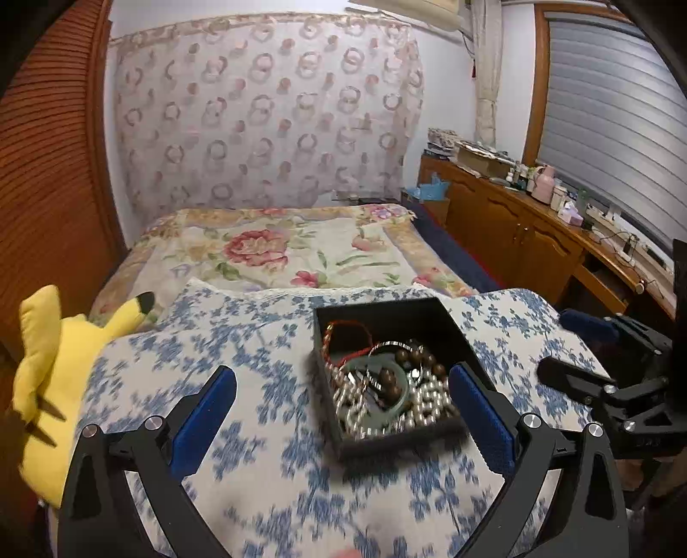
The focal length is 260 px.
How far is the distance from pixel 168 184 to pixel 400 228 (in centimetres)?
164.6

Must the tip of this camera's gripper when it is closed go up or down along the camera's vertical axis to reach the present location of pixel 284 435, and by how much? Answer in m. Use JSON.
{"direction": "down", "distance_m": 0.083}

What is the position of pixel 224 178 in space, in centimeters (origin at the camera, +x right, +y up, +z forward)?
(-85.1, 81.3, 163.6)

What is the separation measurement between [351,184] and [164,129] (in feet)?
4.93

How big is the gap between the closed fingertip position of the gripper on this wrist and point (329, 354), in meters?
0.13

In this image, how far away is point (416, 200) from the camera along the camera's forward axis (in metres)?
1.71

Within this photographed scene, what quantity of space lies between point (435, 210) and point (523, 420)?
1851mm

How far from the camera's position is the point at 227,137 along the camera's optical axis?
145.7cm

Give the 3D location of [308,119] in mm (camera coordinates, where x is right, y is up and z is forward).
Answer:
(-247, 1211, 1554)

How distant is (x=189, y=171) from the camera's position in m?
1.50

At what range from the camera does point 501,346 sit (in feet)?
0.93

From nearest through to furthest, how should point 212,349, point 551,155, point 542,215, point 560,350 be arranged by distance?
1. point 212,349
2. point 560,350
3. point 542,215
4. point 551,155

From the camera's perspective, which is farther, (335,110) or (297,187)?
(297,187)

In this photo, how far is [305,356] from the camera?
0.26 metres

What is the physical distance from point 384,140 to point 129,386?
2.08 metres

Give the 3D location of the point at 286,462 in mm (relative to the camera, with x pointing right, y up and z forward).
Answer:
(-44, -132, 172)

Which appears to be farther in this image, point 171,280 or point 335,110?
point 335,110

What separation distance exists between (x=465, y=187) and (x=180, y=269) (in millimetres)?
1715

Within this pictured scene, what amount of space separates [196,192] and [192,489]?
1970 mm

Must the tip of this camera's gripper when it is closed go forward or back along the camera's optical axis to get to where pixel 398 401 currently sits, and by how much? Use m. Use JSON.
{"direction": "forward", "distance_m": 0.069}

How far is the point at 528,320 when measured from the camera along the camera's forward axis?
1.071 feet

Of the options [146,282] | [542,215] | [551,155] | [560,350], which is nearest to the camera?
[560,350]

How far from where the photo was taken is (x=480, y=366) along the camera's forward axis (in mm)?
191

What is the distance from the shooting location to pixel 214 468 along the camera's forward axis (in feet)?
0.51

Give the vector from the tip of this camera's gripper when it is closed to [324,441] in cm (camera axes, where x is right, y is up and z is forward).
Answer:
(-1.5, -8.7, 6.0)

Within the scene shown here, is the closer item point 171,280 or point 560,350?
point 560,350

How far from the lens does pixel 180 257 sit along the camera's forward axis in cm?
83.5
